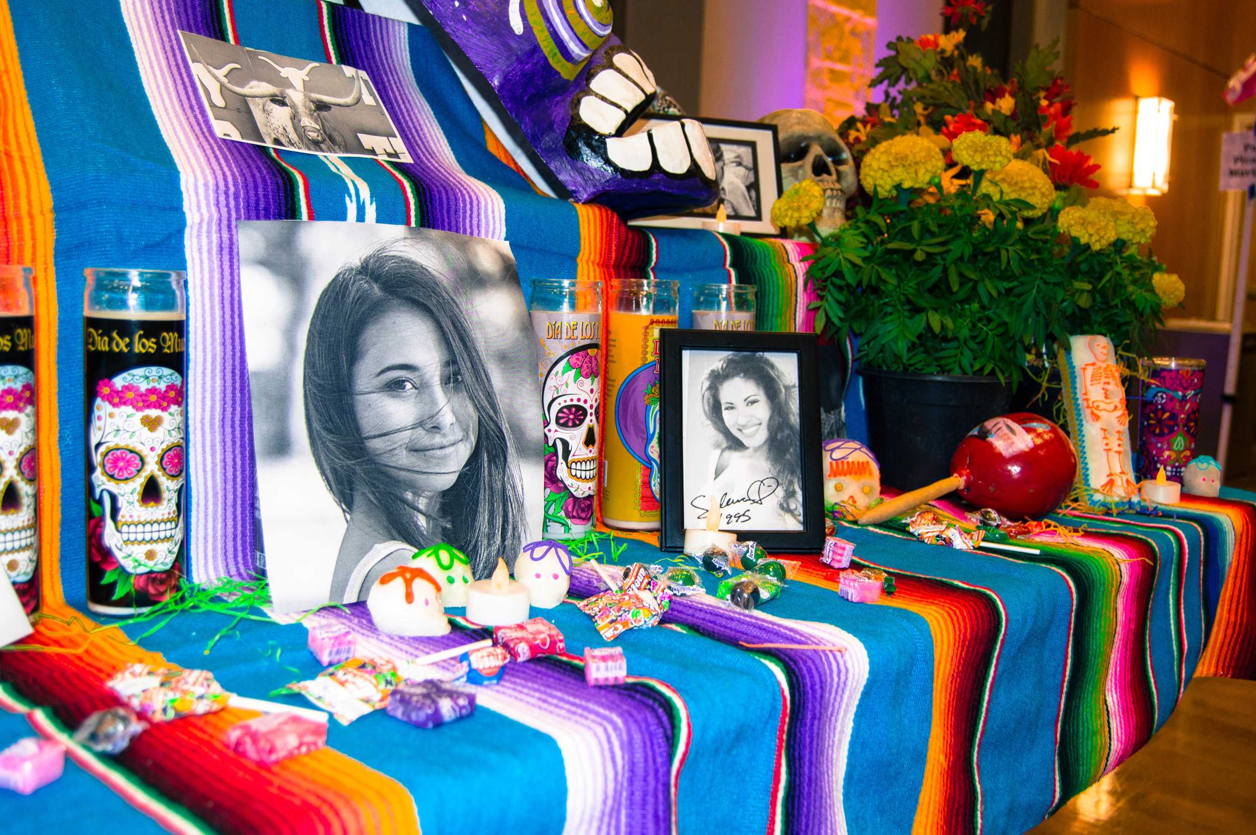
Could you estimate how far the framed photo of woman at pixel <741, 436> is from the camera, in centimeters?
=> 106.4
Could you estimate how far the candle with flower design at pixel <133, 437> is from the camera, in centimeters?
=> 82.1
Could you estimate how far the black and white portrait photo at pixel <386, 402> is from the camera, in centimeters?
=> 92.3
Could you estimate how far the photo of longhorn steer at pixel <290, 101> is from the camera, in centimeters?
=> 104.1
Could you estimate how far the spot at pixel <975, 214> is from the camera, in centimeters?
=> 126.3
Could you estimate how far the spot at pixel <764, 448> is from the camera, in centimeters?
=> 106.8
